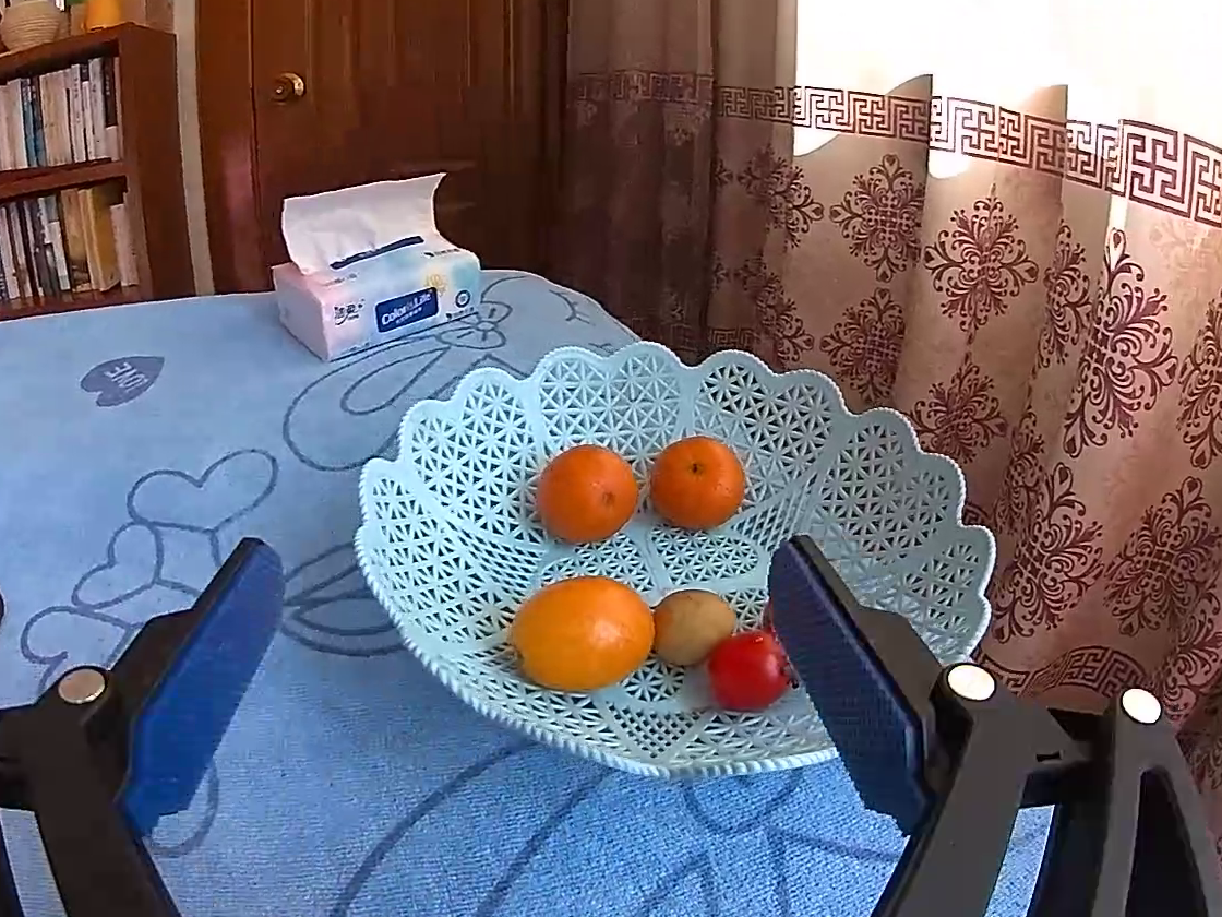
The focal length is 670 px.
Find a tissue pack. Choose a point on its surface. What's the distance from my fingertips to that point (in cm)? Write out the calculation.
Where the fingertips would meet: at (524, 549), depth ≈ 12.9 cm
Tissue pack: at (372, 273), depth ≈ 43.8 cm
Forward = object depth − fingertip depth = 43.8 − 12.9 = 30.9 cm
Right of the fingertips ≈ -9.9 cm
Down from the fingertips ≈ -9.7 cm
Total distance = √(forward² + right² + down²) = √(30.9² + (-9.9)² + (-9.7)²) = 33.9 cm
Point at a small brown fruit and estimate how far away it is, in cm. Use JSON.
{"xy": [693, 622], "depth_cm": 19.8}
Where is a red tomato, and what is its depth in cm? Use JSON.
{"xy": [747, 667], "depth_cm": 18.1}
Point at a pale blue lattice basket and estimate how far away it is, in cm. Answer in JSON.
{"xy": [451, 538], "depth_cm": 24.1}
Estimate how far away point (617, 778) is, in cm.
16.9
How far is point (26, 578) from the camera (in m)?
0.225
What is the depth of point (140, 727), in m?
0.062
